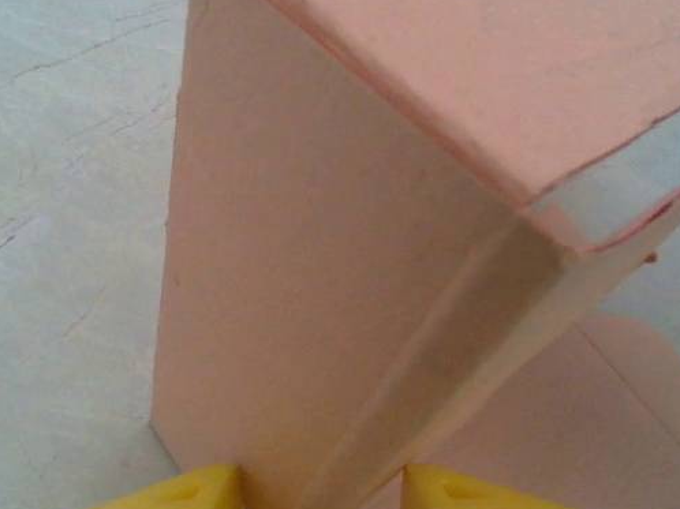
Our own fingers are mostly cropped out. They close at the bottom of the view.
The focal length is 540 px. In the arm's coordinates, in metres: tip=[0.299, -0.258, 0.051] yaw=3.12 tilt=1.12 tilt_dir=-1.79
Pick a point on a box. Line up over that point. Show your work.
Box: at (296, 303)
Where the gripper would land: (320, 493)
Error right in the picture ≈ -0.019 m
Error up in the picture ≈ 0.008 m
Picture right, in the arm's axes = (cos(yaw), sin(yaw)) = (cos(3.12), sin(3.12)) = (-1.000, 0.022)
Picture up, in the arm's axes = (-sin(yaw), cos(yaw)) = (-0.022, -1.000)
Move = error right × picture right + error up × picture up = -0.019 × (-1.000, 0.022) + 0.008 × (-0.022, -1.000) = (0.019, -0.008) m
Target = tip + move = (0.299, -0.258) + (0.019, -0.008) = (0.318, -0.266) m
Length of the move = √(0.019² + (-0.008)²) = 0.021 m
Lined up already (within 0.02 m)? 0.021 ≥ 0.02, so no
